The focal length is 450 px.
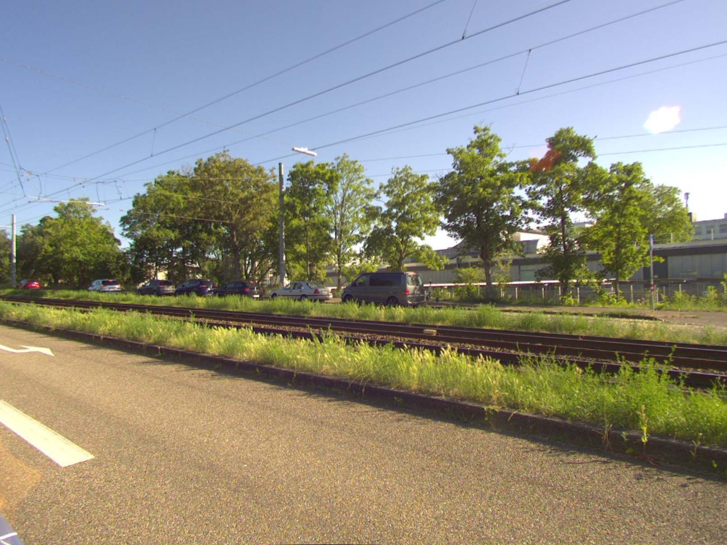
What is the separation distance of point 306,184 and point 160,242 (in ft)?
69.0

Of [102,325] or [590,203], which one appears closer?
[102,325]

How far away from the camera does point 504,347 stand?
999cm

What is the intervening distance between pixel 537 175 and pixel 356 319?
1641cm

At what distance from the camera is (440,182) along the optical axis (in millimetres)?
28747

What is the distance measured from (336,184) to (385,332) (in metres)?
27.0

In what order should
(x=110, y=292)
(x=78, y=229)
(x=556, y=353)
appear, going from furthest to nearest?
(x=78, y=229), (x=110, y=292), (x=556, y=353)

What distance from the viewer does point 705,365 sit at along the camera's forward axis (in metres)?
7.96

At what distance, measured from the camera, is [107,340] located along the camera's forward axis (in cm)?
976

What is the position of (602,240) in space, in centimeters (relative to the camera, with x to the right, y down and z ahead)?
(1354, -174, 2684)

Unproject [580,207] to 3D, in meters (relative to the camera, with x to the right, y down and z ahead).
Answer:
(12.72, -3.71, 27.65)

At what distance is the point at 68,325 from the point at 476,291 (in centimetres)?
2716

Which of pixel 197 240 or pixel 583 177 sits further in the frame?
pixel 197 240

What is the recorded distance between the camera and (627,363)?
7958 mm

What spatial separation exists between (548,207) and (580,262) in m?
3.82

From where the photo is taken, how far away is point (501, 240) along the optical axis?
26.0 m

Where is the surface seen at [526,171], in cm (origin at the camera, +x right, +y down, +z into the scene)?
(899, -541, 2579)

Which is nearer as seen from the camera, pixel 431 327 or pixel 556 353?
pixel 556 353

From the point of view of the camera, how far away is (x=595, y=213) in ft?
90.8

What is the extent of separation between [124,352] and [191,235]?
46.8m

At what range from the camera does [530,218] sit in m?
26.6

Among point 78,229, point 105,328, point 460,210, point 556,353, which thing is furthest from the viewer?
point 78,229

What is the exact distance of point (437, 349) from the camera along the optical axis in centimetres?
925
